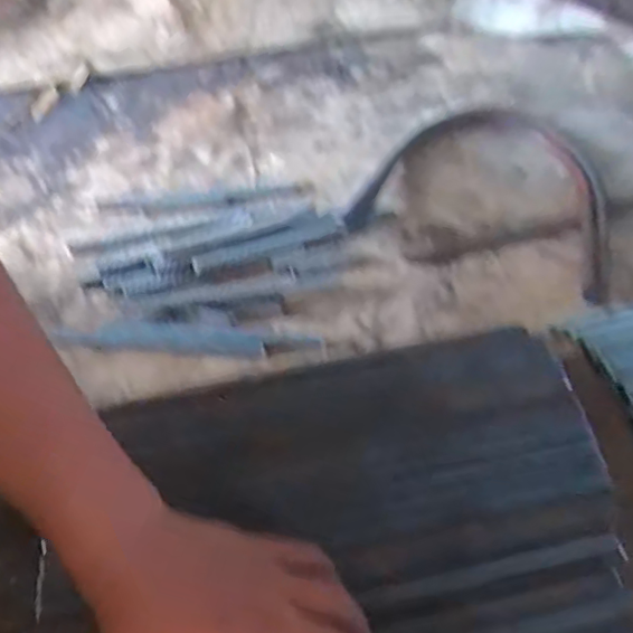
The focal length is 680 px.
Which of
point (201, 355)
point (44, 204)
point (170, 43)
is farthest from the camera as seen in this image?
point (170, 43)

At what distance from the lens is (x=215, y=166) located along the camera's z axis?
0.67m

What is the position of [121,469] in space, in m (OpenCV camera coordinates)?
(-0.094, 0.074, 0.326)

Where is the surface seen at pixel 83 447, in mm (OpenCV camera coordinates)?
(-110, 62, 319)

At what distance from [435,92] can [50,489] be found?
0.59 m

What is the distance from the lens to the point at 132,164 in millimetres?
673

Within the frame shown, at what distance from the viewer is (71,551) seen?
0.31 metres

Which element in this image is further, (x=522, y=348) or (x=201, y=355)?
(x=201, y=355)

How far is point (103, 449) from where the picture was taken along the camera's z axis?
0.33 metres

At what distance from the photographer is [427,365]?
18.91 inches

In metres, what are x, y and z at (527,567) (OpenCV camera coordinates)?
(0.125, 0.148, 0.400)

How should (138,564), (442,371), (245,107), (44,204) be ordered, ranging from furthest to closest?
1. (245,107)
2. (44,204)
3. (442,371)
4. (138,564)

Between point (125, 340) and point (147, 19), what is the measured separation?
1.639ft

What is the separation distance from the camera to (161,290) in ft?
1.83

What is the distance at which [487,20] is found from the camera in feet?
2.52

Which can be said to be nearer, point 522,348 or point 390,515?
point 390,515

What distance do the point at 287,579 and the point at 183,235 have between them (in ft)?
1.12

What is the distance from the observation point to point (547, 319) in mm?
539

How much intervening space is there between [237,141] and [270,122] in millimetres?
39

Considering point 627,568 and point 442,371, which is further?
point 442,371

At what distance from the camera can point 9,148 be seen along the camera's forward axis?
710 mm

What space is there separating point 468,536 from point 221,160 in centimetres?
44.0

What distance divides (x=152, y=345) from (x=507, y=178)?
36.6 cm
